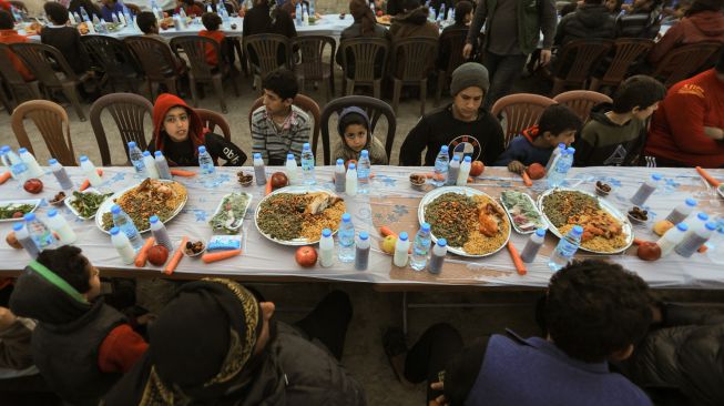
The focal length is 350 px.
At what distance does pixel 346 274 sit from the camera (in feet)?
6.38

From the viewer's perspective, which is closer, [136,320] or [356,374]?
[136,320]

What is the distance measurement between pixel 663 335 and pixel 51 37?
750cm

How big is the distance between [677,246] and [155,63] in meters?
6.19

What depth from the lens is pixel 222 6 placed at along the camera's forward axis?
675cm

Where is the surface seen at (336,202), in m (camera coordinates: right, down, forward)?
(-0.17, 0.00, 2.36)

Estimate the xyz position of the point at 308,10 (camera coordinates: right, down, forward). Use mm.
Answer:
(-1113, -4024, 7344)

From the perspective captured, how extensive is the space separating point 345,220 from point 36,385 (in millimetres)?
1829

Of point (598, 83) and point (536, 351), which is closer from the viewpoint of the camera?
point (536, 351)

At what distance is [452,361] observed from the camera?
1.49 m

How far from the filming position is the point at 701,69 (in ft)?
16.5

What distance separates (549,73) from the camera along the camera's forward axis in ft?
17.7

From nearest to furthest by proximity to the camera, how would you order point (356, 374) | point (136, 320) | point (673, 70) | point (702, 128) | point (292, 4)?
point (136, 320) → point (356, 374) → point (702, 128) → point (673, 70) → point (292, 4)

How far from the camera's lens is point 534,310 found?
297 cm

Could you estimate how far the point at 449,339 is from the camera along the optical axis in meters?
2.10

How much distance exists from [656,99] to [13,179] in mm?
4813

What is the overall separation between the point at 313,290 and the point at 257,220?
1169mm

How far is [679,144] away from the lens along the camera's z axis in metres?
3.21

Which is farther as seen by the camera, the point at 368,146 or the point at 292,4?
the point at 292,4

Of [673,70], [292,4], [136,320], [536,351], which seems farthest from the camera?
[292,4]

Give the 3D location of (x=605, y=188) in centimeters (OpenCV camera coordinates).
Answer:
(174, -11, 251)

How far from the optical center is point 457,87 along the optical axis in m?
2.85

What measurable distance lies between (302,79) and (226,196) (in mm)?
3493
